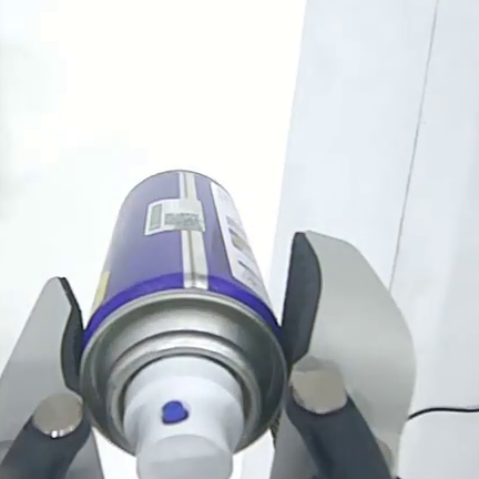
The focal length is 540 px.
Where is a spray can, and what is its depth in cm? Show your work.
Pixel: (181, 357)
Opposite edges: (81, 366), (269, 302)
Span in the image = sqrt((269 - 81)**2 + (366 - 302)**2) = 199 px
Actual span ~ 3.8 cm
Distance = focal length * actual span / span in the image = 540 * 3.8 / 199 = 10.3 cm
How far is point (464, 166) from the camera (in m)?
1.101
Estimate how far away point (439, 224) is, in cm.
110.3
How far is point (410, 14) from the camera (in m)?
1.032
